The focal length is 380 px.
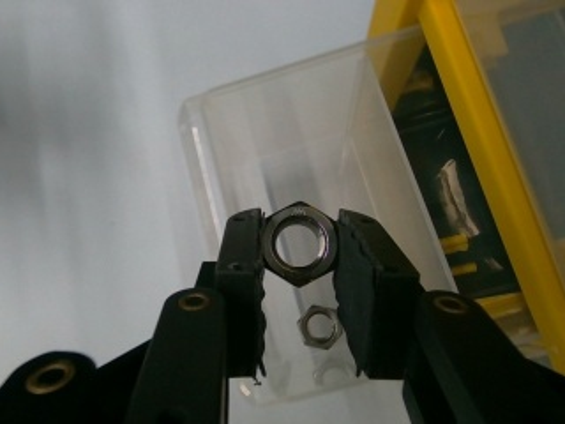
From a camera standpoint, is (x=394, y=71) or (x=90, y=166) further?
(x=90, y=166)

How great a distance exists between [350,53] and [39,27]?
265 mm

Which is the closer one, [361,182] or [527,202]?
[527,202]

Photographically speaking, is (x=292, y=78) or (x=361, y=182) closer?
(x=292, y=78)

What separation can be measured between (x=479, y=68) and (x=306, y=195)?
5.12 inches

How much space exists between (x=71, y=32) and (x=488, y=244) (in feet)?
1.053

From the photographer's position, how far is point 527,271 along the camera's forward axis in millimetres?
119

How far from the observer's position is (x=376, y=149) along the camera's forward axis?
0.539 feet

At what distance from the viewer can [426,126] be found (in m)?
0.220

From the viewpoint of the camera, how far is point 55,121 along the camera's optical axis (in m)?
0.267

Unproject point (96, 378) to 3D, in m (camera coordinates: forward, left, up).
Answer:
(0.059, 0.030, -0.026)

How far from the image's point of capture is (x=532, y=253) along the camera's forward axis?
4.55 inches

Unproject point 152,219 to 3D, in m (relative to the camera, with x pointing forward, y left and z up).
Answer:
(0.246, 0.085, -0.005)

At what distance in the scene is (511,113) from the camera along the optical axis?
0.402ft

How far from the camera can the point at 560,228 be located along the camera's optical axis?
11.2 centimetres

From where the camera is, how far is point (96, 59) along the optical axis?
0.277 metres

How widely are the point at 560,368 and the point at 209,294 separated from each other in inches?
4.21

